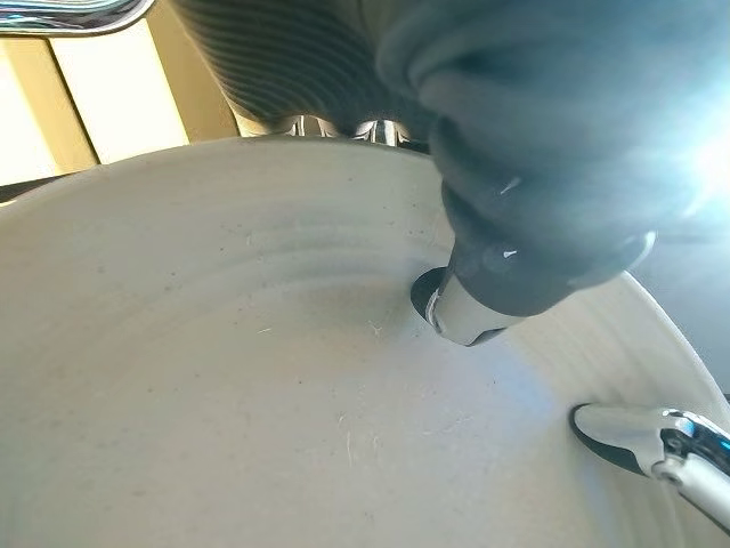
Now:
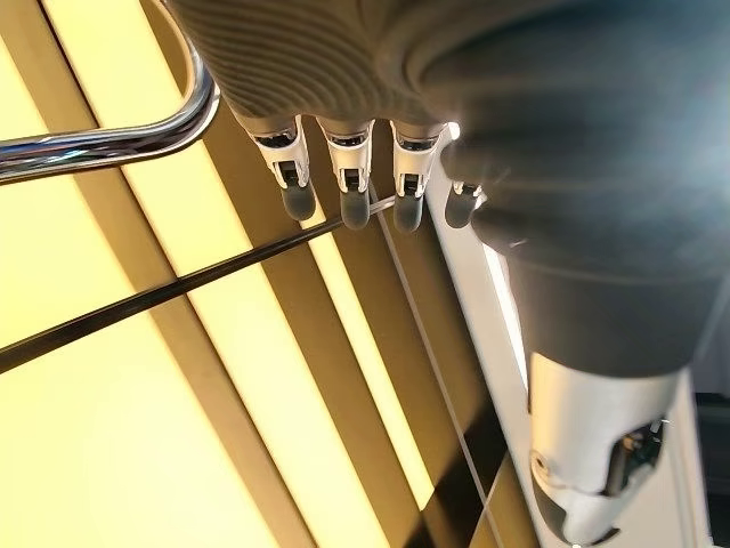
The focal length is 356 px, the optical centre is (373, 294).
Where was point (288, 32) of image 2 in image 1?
on the gripper
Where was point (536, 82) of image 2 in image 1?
on the gripper
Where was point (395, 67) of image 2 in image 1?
on the gripper
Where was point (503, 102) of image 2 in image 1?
on the gripper
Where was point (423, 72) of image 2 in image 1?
on the gripper
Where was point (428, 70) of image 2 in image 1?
on the gripper
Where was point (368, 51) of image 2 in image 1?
on the gripper
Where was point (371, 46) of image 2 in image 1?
on the gripper
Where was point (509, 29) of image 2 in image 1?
on the gripper
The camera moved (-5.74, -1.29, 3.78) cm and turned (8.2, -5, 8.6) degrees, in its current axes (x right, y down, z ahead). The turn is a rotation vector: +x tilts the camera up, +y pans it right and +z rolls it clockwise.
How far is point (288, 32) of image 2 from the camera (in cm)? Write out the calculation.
Same point in image 1: it moves with the camera, so can't triangulate
Depth ≈ 6.8 cm
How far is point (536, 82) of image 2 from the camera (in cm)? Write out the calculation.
Same point in image 1: it moves with the camera, so can't triangulate
Depth ≈ 5.3 cm
